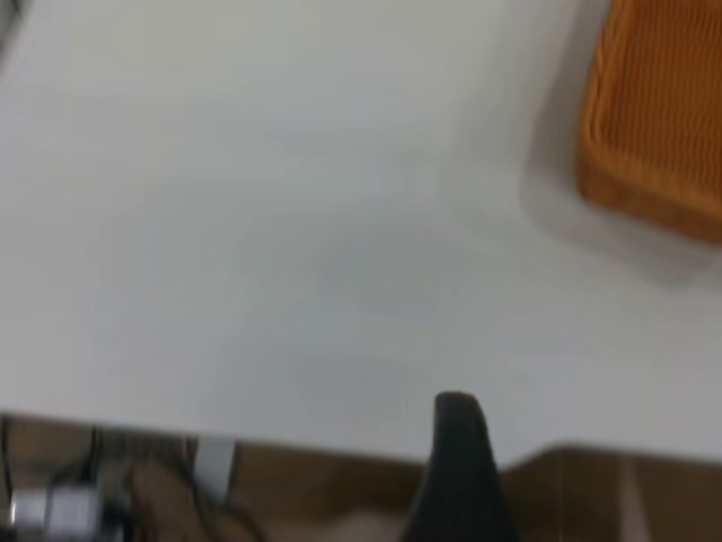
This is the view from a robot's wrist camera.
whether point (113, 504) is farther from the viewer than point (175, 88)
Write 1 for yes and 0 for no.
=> 1
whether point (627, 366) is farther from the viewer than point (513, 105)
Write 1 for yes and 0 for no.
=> 0
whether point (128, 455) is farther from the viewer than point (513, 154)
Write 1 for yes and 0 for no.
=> 1
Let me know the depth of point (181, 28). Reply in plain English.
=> Its depth is about 0.551 metres.
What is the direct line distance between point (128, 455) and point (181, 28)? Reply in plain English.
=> About 0.802 metres, straight-line.
